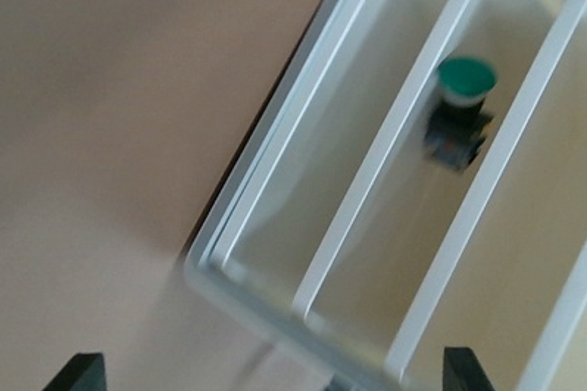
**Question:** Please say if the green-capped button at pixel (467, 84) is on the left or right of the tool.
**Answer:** right

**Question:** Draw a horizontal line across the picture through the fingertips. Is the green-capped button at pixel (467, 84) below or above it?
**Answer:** above

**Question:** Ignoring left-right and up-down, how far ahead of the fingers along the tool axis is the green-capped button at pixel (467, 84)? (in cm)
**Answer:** around 21.9 centimetres

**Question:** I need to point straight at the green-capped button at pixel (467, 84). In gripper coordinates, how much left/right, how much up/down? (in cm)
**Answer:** right: 11.1 centimetres; up: 8.5 centimetres

